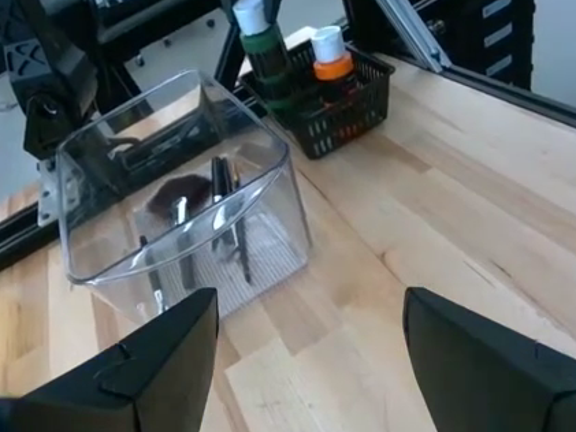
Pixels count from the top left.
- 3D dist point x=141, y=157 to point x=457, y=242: 0.336 m
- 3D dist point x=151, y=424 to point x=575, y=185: 0.332 m
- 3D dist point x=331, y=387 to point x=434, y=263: 0.109 m
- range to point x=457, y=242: 0.308 m
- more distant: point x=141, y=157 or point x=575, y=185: Point x=141, y=157
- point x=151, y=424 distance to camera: 0.063 m
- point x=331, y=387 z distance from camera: 0.262 m
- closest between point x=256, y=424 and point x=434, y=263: Point x=256, y=424
